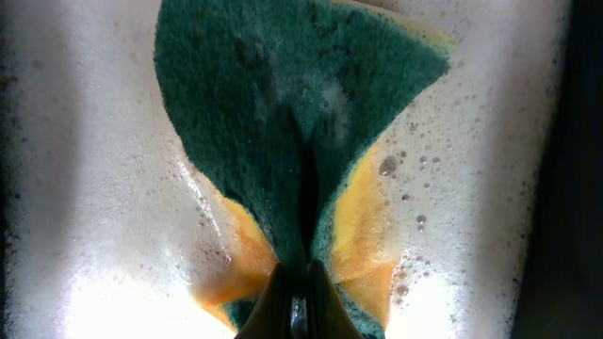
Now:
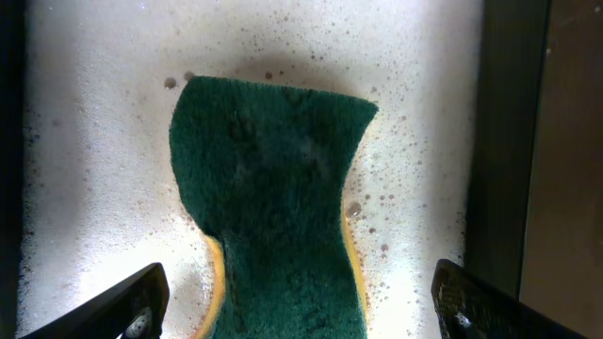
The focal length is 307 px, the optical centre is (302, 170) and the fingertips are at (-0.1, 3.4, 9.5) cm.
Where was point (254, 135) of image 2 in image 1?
[267, 62]
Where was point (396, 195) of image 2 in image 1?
[442, 158]
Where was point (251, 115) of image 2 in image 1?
[263, 35]
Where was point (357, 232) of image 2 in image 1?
[387, 194]
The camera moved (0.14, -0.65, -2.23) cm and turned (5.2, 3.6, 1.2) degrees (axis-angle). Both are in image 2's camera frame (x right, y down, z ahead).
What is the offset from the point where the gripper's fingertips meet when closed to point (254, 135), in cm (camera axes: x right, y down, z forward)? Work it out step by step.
In image 1: (267, 62)
Lens distortion: small
Corrected for the turn = (267, 62) rotated by (-5.2, -3.6, -1.2) degrees = (247, 93)
Disparity in y = 93 − 135 = -42 px
Pixels from centre = 93 − 170 = -77 px
Depth = (focal length × move down − pixels from centre × move ahead) / disparity = (307 × (-0.65) − (-77) × (-2.23)) / (-42) = (-199.55 − 171.71) / (-42) = -371.26 / (-42) = 8.8 cm
Right of the camera = (x − centre x) × depth / focal length = (254 − 302) × 8.8 / 307 = -1.4 cm
Down from the camera = (y − centre y) × depth / focal length = (135 − 170) × 8.8 / 307 = -1.0 cm
From the fingertips = (right, down, depth) − fingertips = (-1.4, -1.0, 8.8) − (-0.1, 3.4, 9.5) = (-1.3, -4.4, -0.7) cm
If I closed now, would that point be between the fingertips? no
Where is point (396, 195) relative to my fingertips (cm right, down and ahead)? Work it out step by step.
In image 1: (442, 158)
Lens distortion: small
Corrected for the turn = (442, 158) rotated by (-5.2, -3.6, -1.2) degrees = (419, 183)
Disparity in x = 419 − 396 = 23 px
Pixels from centre = 419 − 302 = 117 px
Depth = (focal length × move right − pixels from centre × move ahead) / disparity = (307 × 0.14 − 117 × (-2.23)) / 23 = (42.98 − (-260.91)) / 23 = 303.89 / 23 = 13.2 cm
Right of the camera = (x − centre x) × depth / focal length = (396 − 302) × 13.2 / 307 = 4.0 cm
Down from the camera = (y − centre y) × depth / focal length = (195 − 170) × 13.2 / 307 = 1.1 cm
From the fingertips = (right, down, depth) − fingertips = (4.0, 1.1, 13.2) − (-0.1, 3.4, 9.5) = (4.1, -2.3, 3.7) cm
If I closed now, would that point be between the fingertips? no
